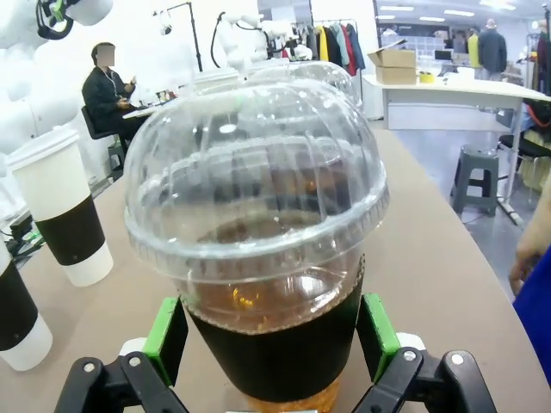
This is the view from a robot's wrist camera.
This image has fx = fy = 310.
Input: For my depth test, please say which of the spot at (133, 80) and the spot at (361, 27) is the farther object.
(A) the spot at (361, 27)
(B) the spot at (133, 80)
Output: (A)
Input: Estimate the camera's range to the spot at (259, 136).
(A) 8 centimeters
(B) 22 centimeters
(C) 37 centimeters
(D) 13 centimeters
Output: (A)
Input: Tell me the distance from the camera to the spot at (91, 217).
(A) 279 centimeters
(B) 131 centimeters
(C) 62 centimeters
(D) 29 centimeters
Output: (D)
